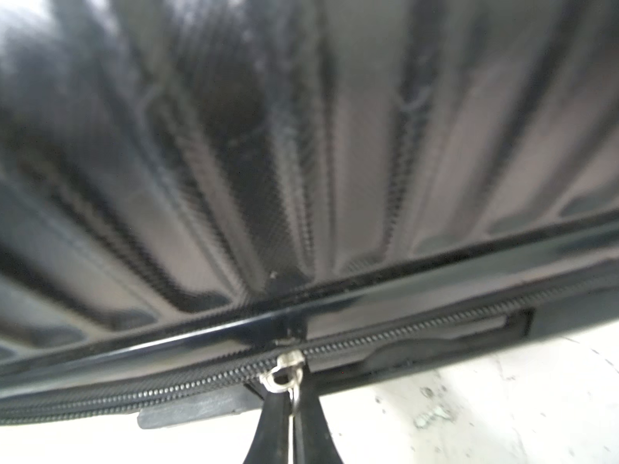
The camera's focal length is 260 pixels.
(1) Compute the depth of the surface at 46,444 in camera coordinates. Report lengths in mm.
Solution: It's 158mm away.
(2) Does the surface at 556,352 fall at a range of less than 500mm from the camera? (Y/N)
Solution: Y
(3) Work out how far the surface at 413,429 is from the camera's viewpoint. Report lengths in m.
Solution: I'd estimate 0.164m.
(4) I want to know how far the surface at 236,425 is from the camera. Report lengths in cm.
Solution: Its depth is about 16.4cm.
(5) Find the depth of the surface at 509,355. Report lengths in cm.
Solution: Maybe 18.6cm.
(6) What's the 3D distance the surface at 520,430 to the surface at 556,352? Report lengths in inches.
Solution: They're about 2.2in apart.
